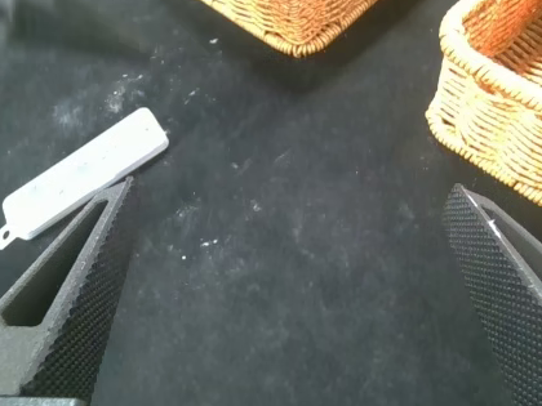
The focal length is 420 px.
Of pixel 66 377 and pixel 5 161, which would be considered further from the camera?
pixel 5 161

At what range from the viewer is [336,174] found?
0.262m

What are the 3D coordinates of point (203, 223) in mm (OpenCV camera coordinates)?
(-43, 13, 267)

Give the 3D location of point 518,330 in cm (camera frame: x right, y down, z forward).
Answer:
(5.2, 2.7, 8.8)

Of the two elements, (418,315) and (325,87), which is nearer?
(418,315)

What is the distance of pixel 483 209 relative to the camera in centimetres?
10.7

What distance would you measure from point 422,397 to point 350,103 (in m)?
0.182

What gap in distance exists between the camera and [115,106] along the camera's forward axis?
33.5cm

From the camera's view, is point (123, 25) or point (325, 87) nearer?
point (325, 87)

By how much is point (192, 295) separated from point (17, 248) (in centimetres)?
14.4

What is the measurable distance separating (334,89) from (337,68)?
0.061 ft

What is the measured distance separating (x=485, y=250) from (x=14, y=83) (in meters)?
0.416

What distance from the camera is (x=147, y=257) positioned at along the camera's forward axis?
265 millimetres

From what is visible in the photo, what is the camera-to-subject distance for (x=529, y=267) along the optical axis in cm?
9.4

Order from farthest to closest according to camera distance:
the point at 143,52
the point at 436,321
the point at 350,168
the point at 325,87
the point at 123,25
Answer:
the point at 123,25 > the point at 143,52 > the point at 325,87 > the point at 350,168 > the point at 436,321

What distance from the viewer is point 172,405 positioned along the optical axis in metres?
0.220

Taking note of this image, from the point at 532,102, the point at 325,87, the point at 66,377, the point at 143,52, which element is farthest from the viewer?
the point at 143,52

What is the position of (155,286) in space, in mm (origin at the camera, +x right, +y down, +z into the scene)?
(-71, 52, 254)

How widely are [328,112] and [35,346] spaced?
243 mm

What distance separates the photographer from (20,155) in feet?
1.096

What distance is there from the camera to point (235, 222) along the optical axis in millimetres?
262

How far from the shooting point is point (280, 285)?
0.779 feet

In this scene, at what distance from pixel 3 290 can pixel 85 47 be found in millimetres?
225
